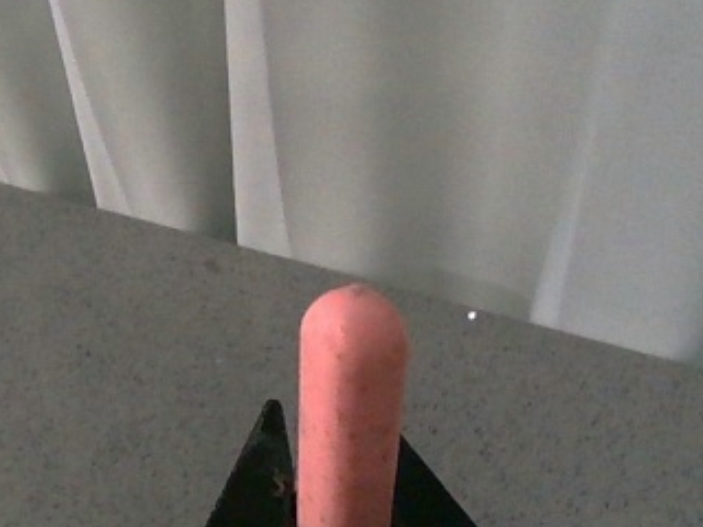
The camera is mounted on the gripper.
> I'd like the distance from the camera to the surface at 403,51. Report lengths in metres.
~0.473 metres
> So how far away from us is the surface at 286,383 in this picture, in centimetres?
~50.3 centimetres
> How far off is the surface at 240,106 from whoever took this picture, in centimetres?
~50.2 centimetres
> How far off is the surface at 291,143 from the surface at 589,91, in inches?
~6.7 inches
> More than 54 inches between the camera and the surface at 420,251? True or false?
false
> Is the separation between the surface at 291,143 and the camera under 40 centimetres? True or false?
false
